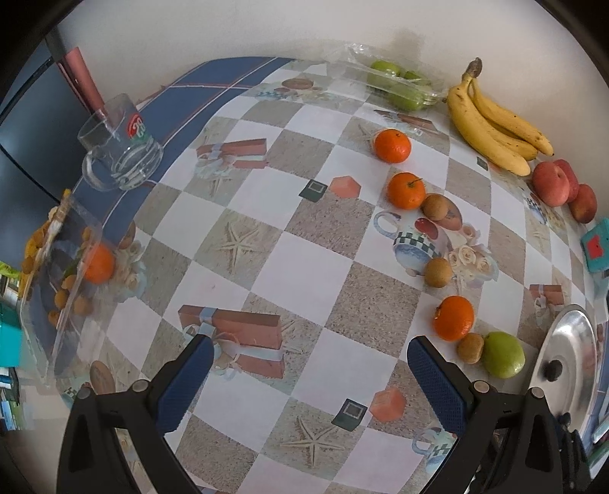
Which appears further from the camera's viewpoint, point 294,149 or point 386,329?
point 294,149

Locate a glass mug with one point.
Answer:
(118,148)

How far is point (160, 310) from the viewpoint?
184mm

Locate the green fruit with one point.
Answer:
(503, 354)

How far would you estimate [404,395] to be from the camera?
0.518ft

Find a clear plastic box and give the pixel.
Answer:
[65,266]

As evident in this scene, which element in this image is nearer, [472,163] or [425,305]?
[425,305]

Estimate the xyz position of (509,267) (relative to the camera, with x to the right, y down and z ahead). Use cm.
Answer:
(22.3, 0.0, 18.8)

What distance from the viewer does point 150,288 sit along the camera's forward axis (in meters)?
0.191

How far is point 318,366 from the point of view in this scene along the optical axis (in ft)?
0.554

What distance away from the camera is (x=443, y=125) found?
261mm

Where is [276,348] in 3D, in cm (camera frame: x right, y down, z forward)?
(-2.5, 6.3, 17.4)

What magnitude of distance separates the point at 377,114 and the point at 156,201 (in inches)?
11.91

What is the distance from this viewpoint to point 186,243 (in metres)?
0.205

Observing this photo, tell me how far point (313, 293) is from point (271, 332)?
1.80 inches

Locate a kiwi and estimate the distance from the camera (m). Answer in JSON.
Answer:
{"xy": [470, 348], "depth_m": 0.150}

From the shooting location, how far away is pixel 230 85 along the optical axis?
30.6 centimetres

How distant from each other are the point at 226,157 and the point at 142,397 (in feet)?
0.836

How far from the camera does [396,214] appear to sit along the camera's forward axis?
0.209 meters

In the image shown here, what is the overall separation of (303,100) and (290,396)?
0.350m
